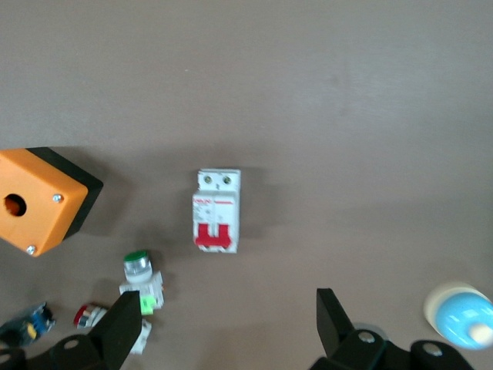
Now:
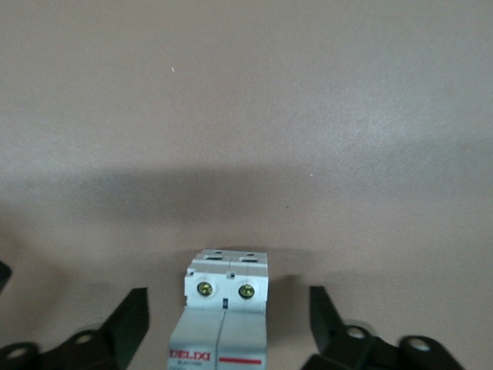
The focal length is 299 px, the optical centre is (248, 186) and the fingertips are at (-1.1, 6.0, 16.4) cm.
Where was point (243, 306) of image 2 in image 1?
[225, 187]
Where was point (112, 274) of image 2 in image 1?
[156, 181]
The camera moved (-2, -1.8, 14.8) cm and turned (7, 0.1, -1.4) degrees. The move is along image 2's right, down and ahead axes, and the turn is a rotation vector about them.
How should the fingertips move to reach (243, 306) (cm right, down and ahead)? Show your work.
Same point in image 1: (225, 187)
Lens distortion: small
With the camera's turn undone = (225, 187) rotated by (-7, -0.1, 1.4) degrees = (224, 223)
Disparity in y = 223 − 306 = -83 px
Pixels from centre = 223 − 186 = 37 px
Depth = (focal length × move down − pixels from centre × move ahead) / disparity = (299 × (-1.8) − 37 × 14.8) / (-83) = (-538.2 − 547.6) / (-83) = -1085.8 / (-83) = 13.1 cm
Right of the camera = (x − centre x) × depth / focal length = (243 − 248) × 13.1 / 299 = -0.2 cm
Down from the camera = (y − centre y) × depth / focal length = (306 − 186) × 13.1 / 299 = 5.3 cm
From the fingertips = (right, down, depth) − fingertips = (-0.2, 5.3, 13.1) − (-1.1, 6.0, 16.4) = (0.9, -0.7, -3.3) cm
Between the fingers? maybe
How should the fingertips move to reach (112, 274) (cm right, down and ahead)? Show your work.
Same point in image 1: (156, 181)
Lens distortion: small
With the camera's turn undone = (156, 181) rotated by (-7, -0.1, 1.4) degrees = (155, 215)
Disparity in y = 215 − 274 = -59 px
Pixels from centre = 215 − 186 = 29 px
Depth = (focal length × move down − pixels from centre × move ahead) / disparity = (299 × (-1.8) − 29 × 14.8) / (-59) = (-538.2 − 429.2) / (-59) = -967.4 / (-59) = 16.4 cm
Right of the camera = (x − centre x) × depth / focal length = (112 − 248) × 16.4 / 299 = -7.5 cm
Down from the camera = (y − centre y) × depth / focal length = (274 − 186) × 16.4 / 299 = 4.8 cm
From the fingertips = (right, down, depth) − fingertips = (-7.5, 4.8, 16.4) − (-1.1, 6.0, 16.4) = (-6.4, -1.2, 0.0) cm
Between the fingers? no
